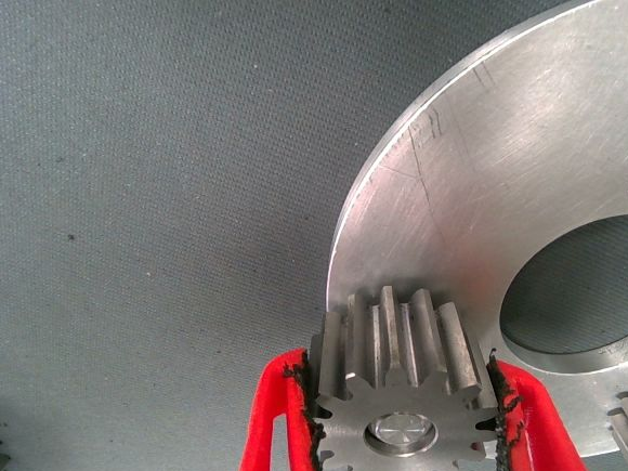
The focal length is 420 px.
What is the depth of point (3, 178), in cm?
9.3
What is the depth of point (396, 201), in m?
0.090
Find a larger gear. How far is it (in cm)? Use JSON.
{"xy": [403, 389], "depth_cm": 8.2}
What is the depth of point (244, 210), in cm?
10.0
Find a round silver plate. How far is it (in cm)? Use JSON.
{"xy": [531, 143], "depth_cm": 8.4}
